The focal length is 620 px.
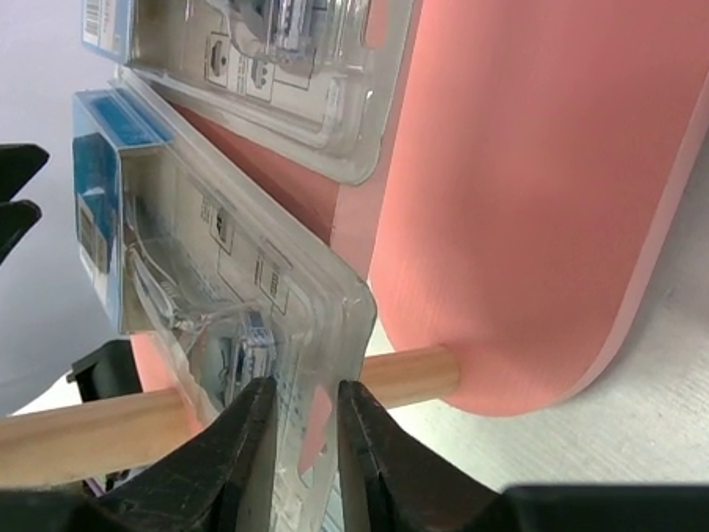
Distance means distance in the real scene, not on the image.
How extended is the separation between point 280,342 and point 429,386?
185 millimetres

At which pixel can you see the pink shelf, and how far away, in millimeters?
(547, 164), 304 millimeters

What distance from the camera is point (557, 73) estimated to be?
0.298m

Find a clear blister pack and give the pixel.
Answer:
[203, 290]

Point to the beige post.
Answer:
(46, 438)

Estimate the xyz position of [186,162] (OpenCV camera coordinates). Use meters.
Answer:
(-0.058, -0.035, 0.212)

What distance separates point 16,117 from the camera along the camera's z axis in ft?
2.331

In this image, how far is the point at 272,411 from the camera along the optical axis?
12.7 cm

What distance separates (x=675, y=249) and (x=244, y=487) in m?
0.259

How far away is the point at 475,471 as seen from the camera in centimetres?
38.4

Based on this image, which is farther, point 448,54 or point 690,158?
point 448,54

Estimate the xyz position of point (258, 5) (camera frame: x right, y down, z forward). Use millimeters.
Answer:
(-25, -68, 163)

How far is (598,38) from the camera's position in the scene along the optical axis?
0.924 ft

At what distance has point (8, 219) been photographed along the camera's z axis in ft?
1.118

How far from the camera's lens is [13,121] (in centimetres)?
71.0

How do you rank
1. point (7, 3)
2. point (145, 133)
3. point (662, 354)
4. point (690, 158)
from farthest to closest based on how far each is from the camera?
point (7, 3) > point (662, 354) > point (690, 158) > point (145, 133)

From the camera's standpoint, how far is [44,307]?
82.6 centimetres

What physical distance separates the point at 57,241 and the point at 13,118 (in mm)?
169

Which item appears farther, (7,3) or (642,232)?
(7,3)

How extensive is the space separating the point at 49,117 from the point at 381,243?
0.533 metres
